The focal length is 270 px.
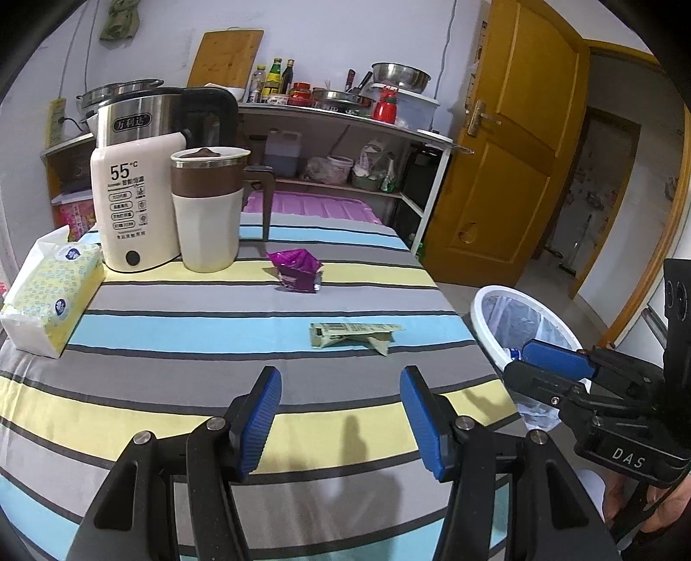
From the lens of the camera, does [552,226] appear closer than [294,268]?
No

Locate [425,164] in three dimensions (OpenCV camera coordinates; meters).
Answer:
(0.426, -0.702, 1.183)

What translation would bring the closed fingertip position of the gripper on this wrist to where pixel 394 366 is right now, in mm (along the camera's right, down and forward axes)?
(48, 24, 103)

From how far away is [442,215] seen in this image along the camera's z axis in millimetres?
1155

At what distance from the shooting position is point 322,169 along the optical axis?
1080mm

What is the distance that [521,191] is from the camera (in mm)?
1087

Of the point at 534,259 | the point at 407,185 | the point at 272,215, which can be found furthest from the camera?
the point at 534,259

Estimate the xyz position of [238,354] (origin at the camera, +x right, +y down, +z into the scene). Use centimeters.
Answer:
(-8.8, 4.4, 20.9)

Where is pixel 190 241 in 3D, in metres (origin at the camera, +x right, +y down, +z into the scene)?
(-0.167, -0.066, 0.252)

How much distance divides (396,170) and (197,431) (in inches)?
54.96

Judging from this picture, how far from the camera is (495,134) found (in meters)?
0.888

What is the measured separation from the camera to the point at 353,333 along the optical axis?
22.5 centimetres

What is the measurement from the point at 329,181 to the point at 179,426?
1.152 metres

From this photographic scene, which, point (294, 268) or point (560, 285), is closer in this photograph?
point (294, 268)

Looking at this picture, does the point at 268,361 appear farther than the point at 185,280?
No

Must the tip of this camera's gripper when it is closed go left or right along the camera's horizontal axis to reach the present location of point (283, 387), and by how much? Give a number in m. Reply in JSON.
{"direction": "left", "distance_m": 0.045}

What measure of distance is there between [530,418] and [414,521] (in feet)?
0.723

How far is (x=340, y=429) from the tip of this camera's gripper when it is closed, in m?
0.074

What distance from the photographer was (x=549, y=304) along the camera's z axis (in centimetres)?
162.7

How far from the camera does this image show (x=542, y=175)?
102.3cm

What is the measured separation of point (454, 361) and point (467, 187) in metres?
1.118

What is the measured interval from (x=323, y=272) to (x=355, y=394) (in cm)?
17.1

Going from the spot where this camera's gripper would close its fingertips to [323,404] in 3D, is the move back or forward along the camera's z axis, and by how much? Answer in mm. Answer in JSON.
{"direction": "forward", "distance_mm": 60}

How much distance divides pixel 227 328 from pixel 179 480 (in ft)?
0.469

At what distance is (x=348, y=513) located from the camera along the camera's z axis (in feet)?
0.418

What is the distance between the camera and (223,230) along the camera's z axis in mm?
261

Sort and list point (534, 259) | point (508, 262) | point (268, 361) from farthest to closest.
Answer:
point (534, 259) > point (508, 262) > point (268, 361)
